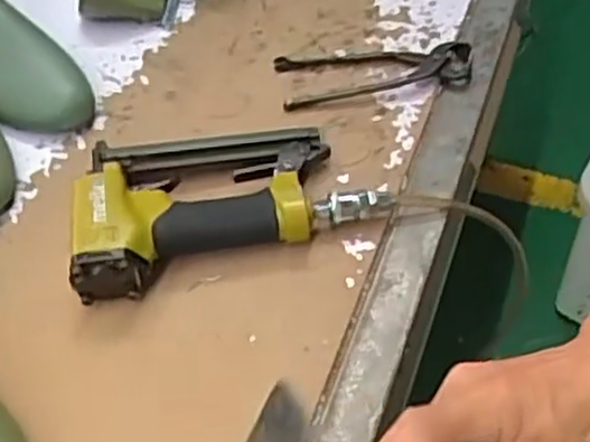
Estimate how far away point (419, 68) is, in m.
0.681
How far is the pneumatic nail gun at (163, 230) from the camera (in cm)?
59.8
